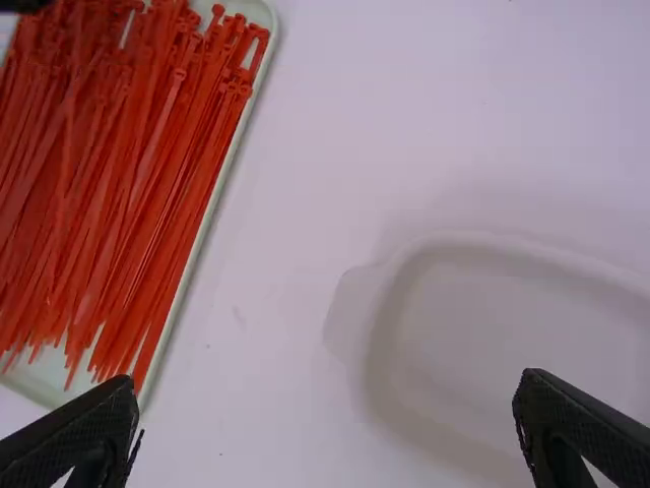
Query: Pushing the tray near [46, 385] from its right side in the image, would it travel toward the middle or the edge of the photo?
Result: the edge
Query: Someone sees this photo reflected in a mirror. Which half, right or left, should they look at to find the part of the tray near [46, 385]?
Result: right
